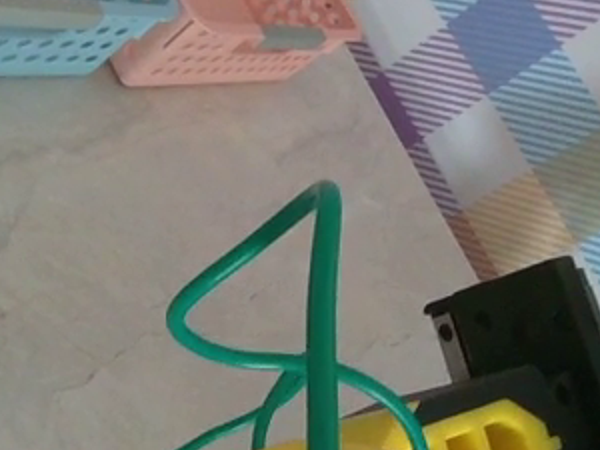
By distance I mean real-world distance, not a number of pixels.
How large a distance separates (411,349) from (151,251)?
240 millimetres

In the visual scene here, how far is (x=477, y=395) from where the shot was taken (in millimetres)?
194

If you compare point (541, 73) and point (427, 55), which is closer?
point (541, 73)

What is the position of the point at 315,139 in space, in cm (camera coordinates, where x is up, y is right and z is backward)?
(7.3, 1.3, -66.6)

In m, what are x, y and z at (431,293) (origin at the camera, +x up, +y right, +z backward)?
(-0.058, 0.113, -0.678)

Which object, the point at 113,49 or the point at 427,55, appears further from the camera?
the point at 427,55

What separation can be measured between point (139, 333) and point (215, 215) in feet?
0.381

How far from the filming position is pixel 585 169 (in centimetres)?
75.6

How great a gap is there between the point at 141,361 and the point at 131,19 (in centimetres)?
18.6

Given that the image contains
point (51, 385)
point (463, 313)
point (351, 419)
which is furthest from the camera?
point (51, 385)

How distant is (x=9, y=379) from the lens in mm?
371

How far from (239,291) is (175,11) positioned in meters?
0.179

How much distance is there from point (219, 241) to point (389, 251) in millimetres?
193

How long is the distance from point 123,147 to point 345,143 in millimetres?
252

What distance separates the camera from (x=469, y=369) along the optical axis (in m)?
0.241

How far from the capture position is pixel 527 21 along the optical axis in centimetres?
76.5

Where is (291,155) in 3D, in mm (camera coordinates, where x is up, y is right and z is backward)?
(56, -7, -626)

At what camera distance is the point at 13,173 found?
427mm

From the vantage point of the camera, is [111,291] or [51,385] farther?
[111,291]

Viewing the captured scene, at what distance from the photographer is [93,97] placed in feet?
1.634

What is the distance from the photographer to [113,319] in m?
0.429

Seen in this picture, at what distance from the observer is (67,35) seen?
1.418ft

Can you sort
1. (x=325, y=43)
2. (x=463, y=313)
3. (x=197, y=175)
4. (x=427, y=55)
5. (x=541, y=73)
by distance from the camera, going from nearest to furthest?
(x=463, y=313) → (x=197, y=175) → (x=325, y=43) → (x=541, y=73) → (x=427, y=55)
